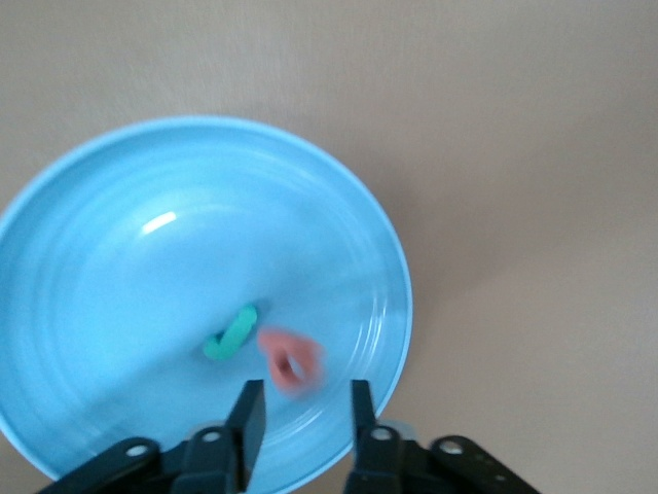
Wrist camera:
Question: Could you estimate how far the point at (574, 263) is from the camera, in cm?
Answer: 26.5

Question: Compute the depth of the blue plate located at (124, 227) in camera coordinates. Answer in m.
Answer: 0.190

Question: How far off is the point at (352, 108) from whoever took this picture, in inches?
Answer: 8.3

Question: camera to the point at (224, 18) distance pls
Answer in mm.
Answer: 190

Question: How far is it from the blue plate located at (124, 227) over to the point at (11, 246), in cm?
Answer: 4.4

